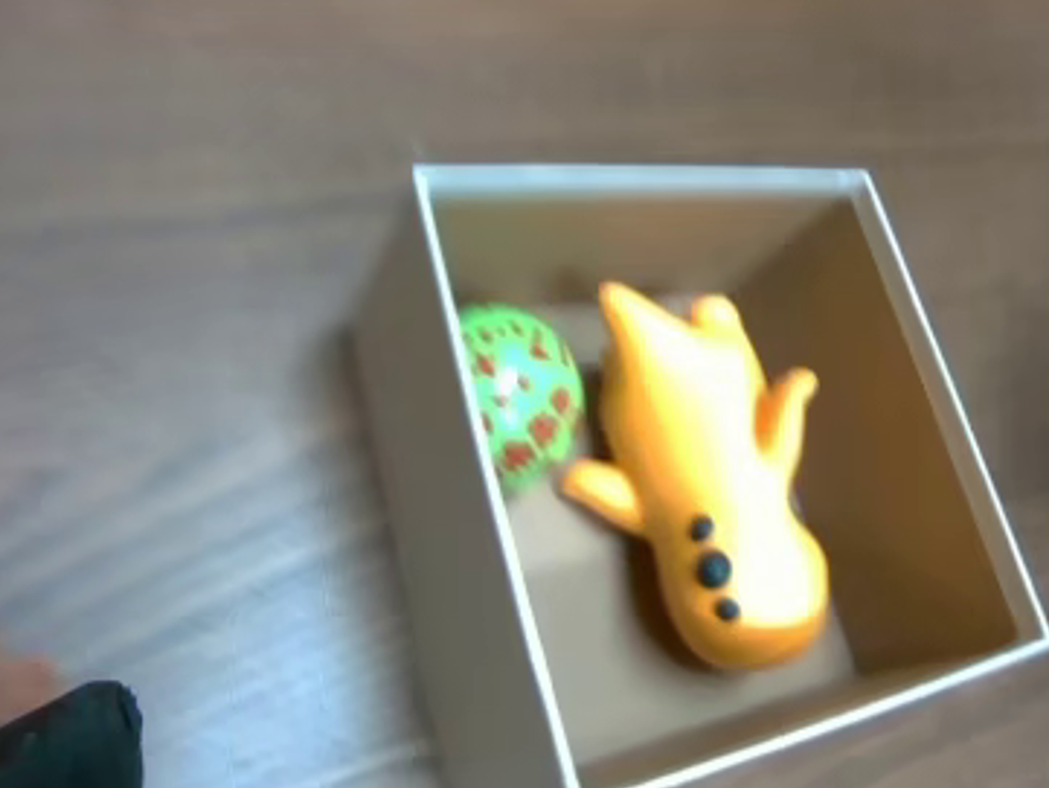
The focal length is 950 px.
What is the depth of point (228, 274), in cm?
35.3
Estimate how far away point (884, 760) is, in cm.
39.5
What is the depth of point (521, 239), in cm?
33.7
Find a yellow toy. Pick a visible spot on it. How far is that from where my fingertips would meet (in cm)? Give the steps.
Where the fingertips would meet: pixel (593, 732), depth ≈ 9.5 cm
Yellow toy: pixel (704, 428), depth ≈ 34.5 cm
Ahead = object depth − fingertip depth = 34.5 − 9.5 = 25.0 cm
Right of the fingertips ≈ 3.8 cm
Down from the fingertips ≈ -2.3 cm
Distance = √(ahead² + right² + down²) = √(25.0² + 3.8² + (-2.3)²) = 25.4 cm
